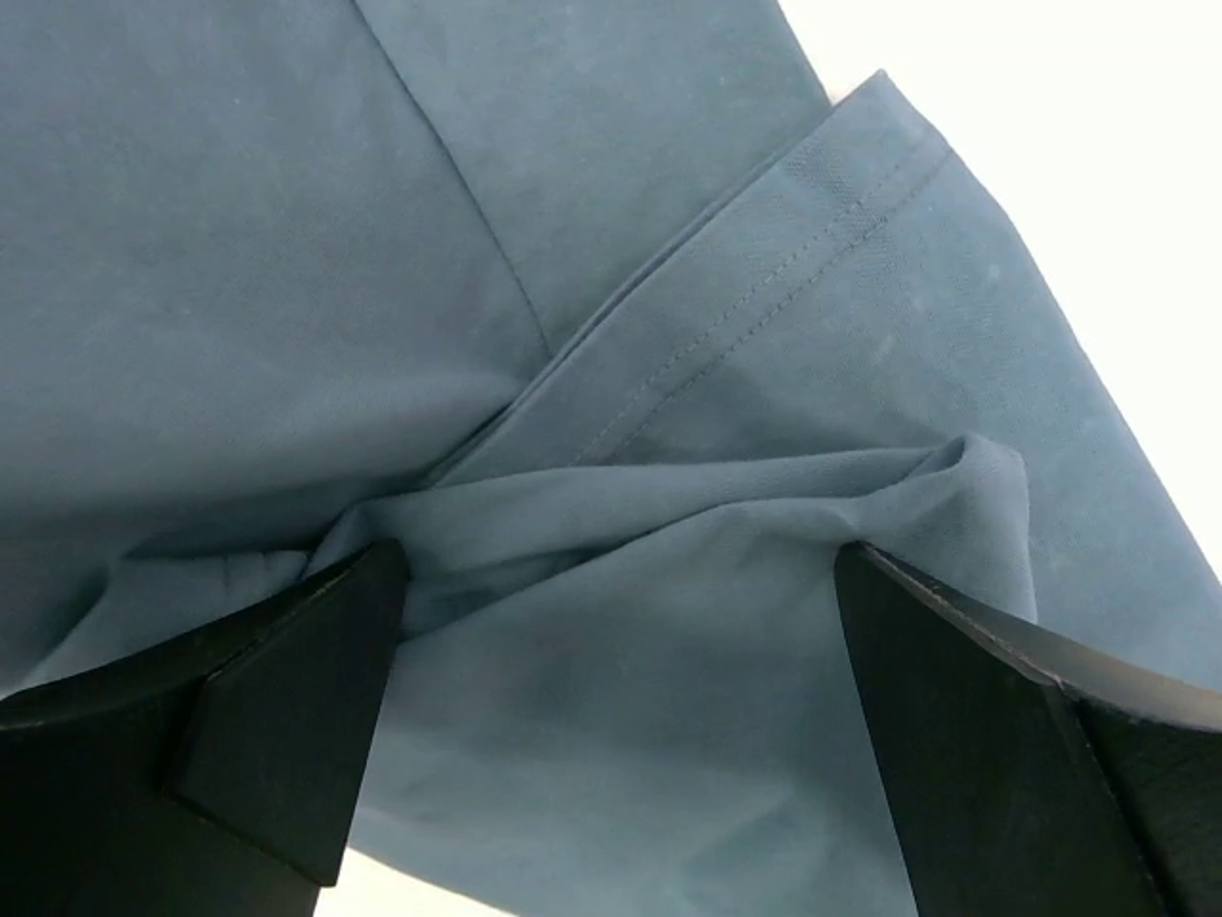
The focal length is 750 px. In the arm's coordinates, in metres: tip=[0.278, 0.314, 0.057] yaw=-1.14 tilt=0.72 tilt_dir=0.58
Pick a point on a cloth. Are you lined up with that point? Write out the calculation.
Cloth: pixel (621, 469)
Spot straight below the gripper: (627, 545)
Gap right in the image ≈ -0.001 m
Gap up in the image ≈ 0.016 m
Image right, in the arm's axes = (cos(yaw), sin(yaw)) = (cos(-1.14), sin(-1.14)) = (0.418, -0.909)
Image up, in the arm's axes = (-sin(yaw), cos(yaw)) = (0.909, 0.418)
Move = gap right × image right + gap up × image up = -0.001 × (0.418, -0.909) + 0.016 × (0.909, 0.418) = (0.014, 0.008) m
New position = tip + move = (0.278, 0.314) + (0.014, 0.008) = (0.292, 0.322) m
Length of the move = √(0.014² + 0.008²) = 0.016 m
Lined up (within 0.02 m)? 0.016 < 0.02, so yes
